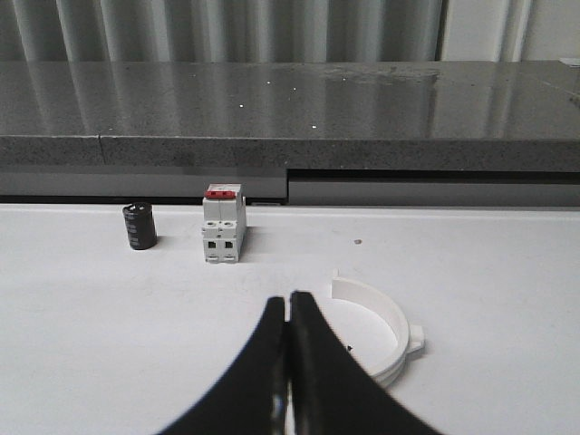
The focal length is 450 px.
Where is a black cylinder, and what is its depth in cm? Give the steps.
Position in the image: (138, 213)
Endpoints: (136, 202), (145, 248)
Size in the image = √((145 - 136)² + (248 - 202)²) = 47 px
Real size ≈ 5.2 cm
Distance from the camera = focal length · real size / size in the image = 450 · 5.2 / 47 = 49.8 cm
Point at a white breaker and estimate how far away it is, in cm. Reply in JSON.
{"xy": [224, 203], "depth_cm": 46.1}
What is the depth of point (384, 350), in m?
0.360
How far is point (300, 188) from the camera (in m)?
0.591
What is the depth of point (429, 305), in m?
0.408
